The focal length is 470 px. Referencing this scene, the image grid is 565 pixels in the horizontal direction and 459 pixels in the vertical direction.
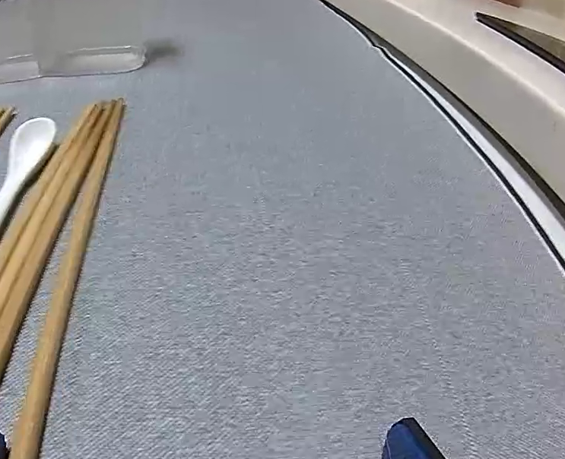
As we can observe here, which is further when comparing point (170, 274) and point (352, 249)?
point (352, 249)

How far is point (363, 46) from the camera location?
39.6cm

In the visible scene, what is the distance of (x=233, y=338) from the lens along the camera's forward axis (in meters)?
0.137

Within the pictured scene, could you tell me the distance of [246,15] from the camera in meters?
0.459

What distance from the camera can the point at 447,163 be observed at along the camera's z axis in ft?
0.798

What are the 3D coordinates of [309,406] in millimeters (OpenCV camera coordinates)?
(8, 48, 122)

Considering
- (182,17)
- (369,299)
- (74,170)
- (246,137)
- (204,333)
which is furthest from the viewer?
(182,17)

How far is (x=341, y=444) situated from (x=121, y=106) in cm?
21.8

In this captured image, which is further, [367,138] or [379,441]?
[367,138]

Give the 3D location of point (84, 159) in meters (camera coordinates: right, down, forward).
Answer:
(-0.091, -0.035, 0.203)

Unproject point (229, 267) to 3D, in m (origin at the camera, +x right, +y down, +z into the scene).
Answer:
(-0.018, 0.013, 0.161)

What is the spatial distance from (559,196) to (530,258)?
44 mm

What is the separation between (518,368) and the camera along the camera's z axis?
0.465 ft

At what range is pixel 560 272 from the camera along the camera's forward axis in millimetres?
186

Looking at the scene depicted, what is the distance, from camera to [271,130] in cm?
24.8

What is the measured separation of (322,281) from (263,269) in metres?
0.021

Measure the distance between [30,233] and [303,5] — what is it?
465mm

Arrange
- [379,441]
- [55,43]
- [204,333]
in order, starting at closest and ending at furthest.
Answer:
[379,441], [204,333], [55,43]

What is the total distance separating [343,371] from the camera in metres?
0.133

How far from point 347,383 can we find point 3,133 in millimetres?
228

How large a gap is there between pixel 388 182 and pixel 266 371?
0.123 meters

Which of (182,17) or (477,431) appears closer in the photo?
(477,431)

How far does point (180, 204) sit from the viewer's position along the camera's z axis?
0.616 feet
